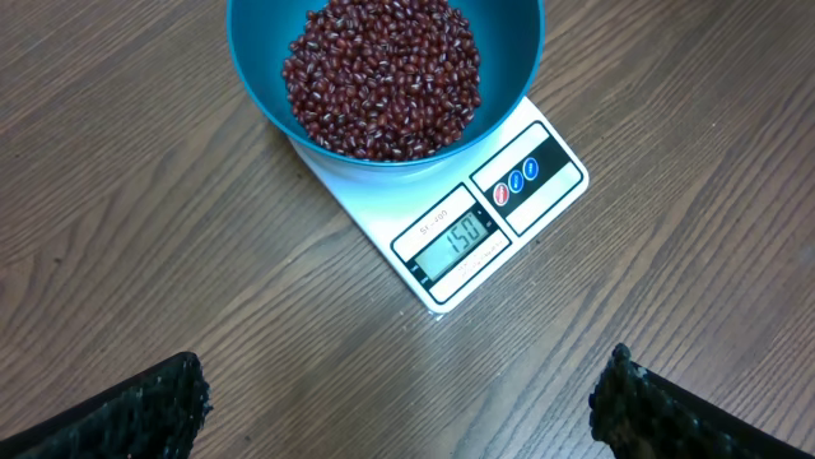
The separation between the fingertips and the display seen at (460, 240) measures 20 cm.
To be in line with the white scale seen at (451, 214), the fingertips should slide 3 cm to the right.
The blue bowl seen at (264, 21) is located 23 cm from the end effector's fingertips.
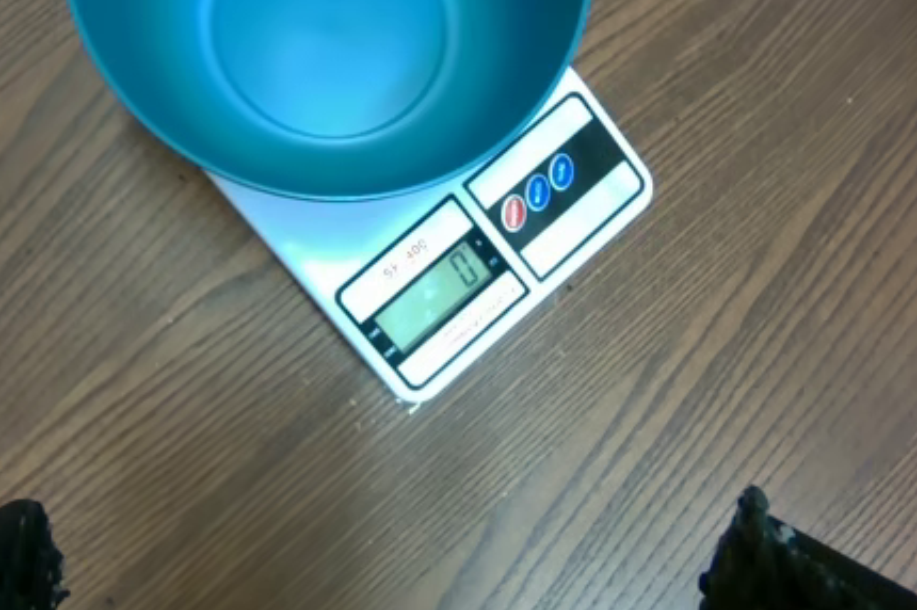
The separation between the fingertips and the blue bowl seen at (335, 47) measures 23 cm.
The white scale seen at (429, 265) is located 21 cm from the end effector's fingertips.
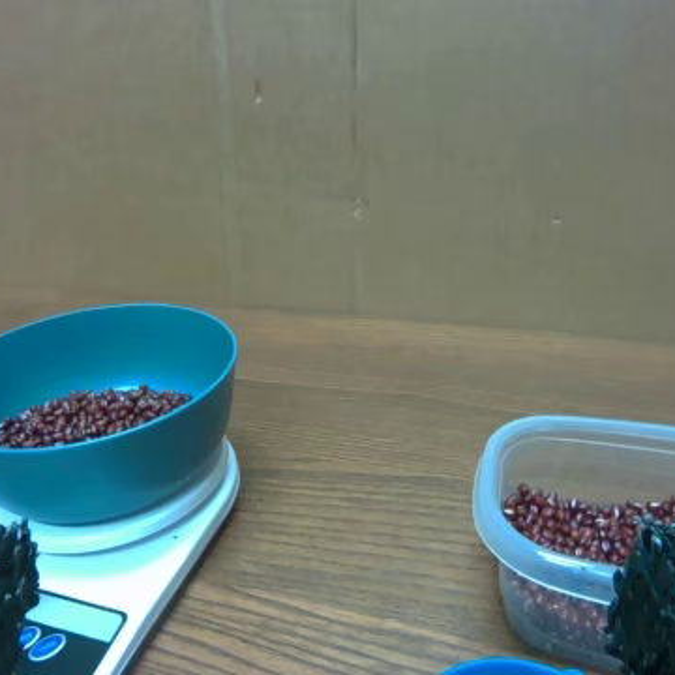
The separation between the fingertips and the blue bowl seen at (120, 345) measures 36 cm.
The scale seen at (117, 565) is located 26 cm from the end effector's fingertips.
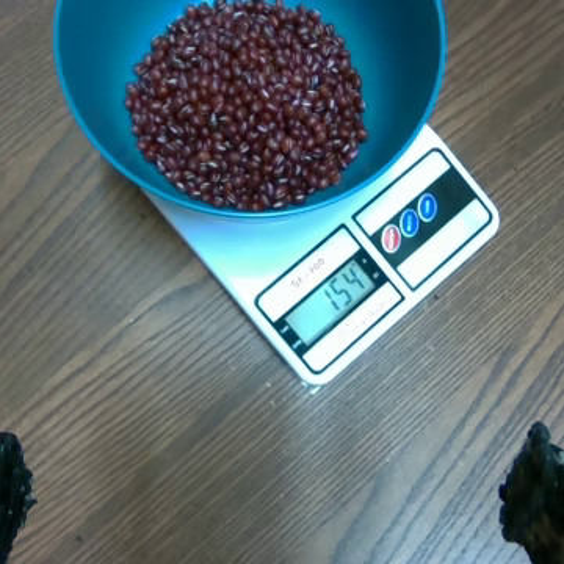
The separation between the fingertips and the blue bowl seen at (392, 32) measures 23 cm.
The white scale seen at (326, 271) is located 20 cm from the end effector's fingertips.
